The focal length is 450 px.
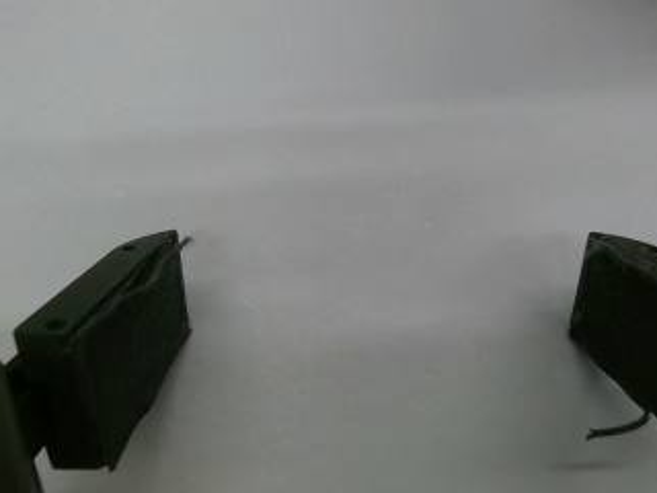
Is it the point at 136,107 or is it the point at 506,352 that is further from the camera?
the point at 136,107

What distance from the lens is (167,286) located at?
0.255 feet

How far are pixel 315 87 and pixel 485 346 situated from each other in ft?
0.28

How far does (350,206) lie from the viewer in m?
0.11

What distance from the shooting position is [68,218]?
0.11 meters

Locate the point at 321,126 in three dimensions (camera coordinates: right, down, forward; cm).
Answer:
(-0.2, -3.4, 12.5)

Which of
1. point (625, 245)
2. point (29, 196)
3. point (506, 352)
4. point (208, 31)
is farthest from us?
point (208, 31)

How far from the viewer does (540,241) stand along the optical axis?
0.11 m

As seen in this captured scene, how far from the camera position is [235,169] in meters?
0.12

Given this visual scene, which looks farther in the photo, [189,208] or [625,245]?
[189,208]

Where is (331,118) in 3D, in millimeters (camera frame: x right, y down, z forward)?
(1, -36, 126)

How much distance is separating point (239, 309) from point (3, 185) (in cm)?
7.4

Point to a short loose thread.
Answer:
(619, 430)

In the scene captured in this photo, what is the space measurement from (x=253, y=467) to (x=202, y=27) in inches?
5.12

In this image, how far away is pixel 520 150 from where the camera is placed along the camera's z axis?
120 millimetres

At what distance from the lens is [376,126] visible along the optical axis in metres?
0.12

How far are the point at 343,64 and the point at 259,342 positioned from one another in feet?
0.28

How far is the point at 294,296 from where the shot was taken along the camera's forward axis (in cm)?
10.3
